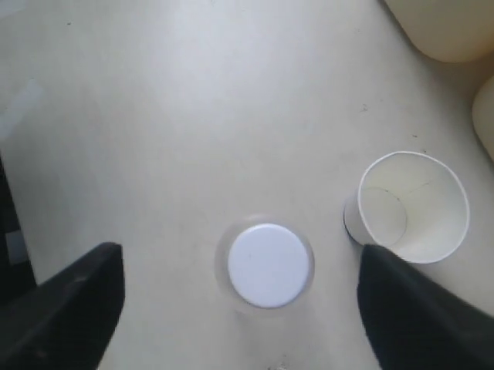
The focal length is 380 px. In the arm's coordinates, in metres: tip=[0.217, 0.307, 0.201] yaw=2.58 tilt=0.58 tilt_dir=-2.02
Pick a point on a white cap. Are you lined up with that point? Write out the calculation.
White cap: at (268, 264)
Where the gripper would land: (251, 264)
Error right in the picture ≈ 0.007 m
Error up in the picture ≈ 0.001 m
Picture right, in the arm's axes = (cos(yaw), sin(yaw)) = (cos(2.58), sin(2.58)) = (-0.846, 0.533)
Picture up, in the arm's axes = (-sin(yaw), cos(yaw)) = (-0.533, -0.846)
Move = error right × picture right + error up × picture up = 0.007 × (-0.846, 0.533) + 0.001 × (-0.533, -0.846) = (-0.006, 0.003) m
Target = tip + move = (0.217, 0.307) + (-0.006, 0.003) = (0.211, 0.310) m
Length of the move = √((-0.006)² + 0.003²) = 0.007 m
Lined up (within 0.02 m)? 0.007 < 0.02, so yes
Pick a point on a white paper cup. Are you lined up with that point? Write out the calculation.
White paper cup: at (414, 207)
Where the gripper would land: (251, 264)
Error right in the picture ≈ 0.129 m
Error up in the picture ≈ 0.046 m
Picture right, in the arm's axes = (cos(yaw), sin(yaw)) = (cos(2.58), sin(2.58)) = (-0.846, 0.533)
Picture up, in the arm's axes = (-sin(yaw), cos(yaw)) = (-0.533, -0.846)
Move = error right × picture right + error up × picture up = 0.129 × (-0.846, 0.533) + 0.046 × (-0.533, -0.846) = (-0.134, 0.030) m
Target = tip + move = (0.217, 0.307) + (-0.134, 0.030) = (0.083, 0.337) m
Length of the move = √((-0.134)² + 0.030²) = 0.137 m
Lined up (within 0.02 m)? 0.137 ≥ 0.02, so no
